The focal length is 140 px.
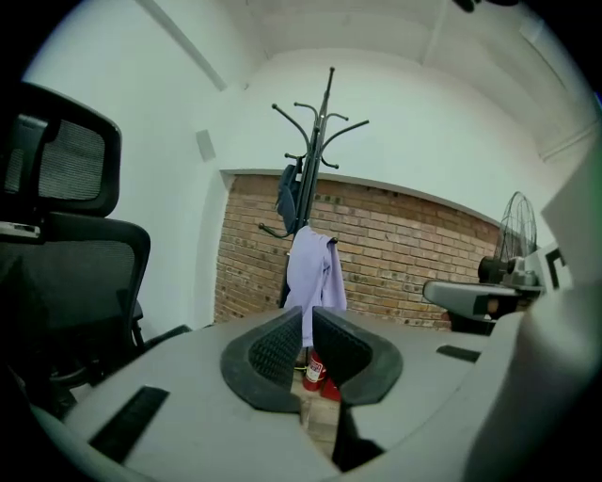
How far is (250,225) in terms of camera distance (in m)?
1.002

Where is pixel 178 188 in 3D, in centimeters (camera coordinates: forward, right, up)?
(73.7, -83.9, 34.2)

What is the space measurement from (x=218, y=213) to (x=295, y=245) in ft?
2.914

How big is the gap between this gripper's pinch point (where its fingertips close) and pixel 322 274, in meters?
0.319

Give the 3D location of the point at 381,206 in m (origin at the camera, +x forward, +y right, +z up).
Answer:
(0.824, 0.494, 0.211)

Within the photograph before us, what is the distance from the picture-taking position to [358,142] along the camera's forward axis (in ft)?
2.368

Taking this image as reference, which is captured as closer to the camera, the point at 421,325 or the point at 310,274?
the point at 310,274

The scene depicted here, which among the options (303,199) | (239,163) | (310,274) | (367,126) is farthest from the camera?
(239,163)

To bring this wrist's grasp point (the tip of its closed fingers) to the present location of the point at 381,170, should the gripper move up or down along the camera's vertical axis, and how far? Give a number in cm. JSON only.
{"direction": "up", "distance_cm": 44.1}

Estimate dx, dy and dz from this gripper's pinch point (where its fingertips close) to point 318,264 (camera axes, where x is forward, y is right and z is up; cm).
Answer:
(30.1, 3.5, -1.8)

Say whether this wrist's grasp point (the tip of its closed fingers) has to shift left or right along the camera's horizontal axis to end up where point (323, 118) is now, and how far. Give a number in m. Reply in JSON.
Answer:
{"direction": "right", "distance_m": 0.071}

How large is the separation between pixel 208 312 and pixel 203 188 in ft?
3.294

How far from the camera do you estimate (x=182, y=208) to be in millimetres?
797

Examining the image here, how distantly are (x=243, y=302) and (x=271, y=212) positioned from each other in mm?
720

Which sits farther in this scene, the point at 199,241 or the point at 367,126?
the point at 199,241

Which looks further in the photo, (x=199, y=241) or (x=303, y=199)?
(x=199, y=241)

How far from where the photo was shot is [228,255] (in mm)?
1032

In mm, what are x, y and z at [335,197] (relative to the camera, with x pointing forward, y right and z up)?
(886, 205, 276)

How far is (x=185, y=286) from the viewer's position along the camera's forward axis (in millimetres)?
876

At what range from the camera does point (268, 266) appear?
959mm

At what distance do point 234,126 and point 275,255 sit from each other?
1.082 metres

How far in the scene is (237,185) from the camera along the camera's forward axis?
104.5 centimetres

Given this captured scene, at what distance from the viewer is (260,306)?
0.963 m

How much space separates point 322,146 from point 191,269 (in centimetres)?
113.2

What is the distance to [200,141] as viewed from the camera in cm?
77.6

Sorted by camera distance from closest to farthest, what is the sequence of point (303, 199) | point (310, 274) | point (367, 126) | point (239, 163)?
point (310, 274)
point (303, 199)
point (367, 126)
point (239, 163)

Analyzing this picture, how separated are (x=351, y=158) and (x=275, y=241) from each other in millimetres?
708
